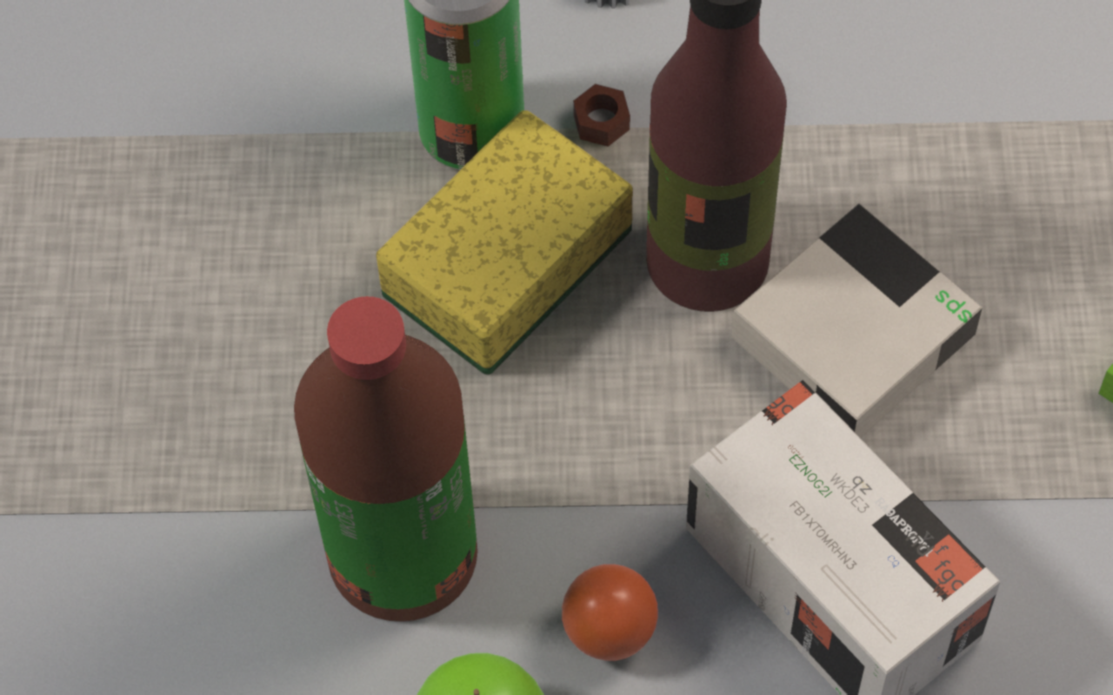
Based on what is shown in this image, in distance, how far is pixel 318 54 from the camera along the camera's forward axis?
1.350 metres

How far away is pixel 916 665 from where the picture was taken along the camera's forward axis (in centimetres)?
113.9

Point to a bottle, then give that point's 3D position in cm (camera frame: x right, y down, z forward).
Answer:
(388, 465), at (-6.8, 4.7, 106.6)

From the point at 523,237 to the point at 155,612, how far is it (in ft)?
0.799

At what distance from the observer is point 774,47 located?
1.348m

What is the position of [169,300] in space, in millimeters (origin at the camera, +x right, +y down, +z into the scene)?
(-187, -23, 1283)

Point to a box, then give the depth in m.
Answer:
(856, 320), 1.239 m

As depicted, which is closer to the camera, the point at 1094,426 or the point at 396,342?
the point at 396,342

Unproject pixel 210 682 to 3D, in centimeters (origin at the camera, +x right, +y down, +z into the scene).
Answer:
(-15.5, 15.0, 119.1)

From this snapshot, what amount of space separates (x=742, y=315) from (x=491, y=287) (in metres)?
0.118

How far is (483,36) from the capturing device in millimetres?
1211

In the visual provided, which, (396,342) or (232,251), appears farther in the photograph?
(232,251)

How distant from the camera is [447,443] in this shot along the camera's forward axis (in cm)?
107.7

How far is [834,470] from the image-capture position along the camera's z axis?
1158 mm

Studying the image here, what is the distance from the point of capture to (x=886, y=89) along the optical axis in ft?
4.378

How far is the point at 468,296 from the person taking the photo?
48.62 inches

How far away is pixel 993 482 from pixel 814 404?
111mm
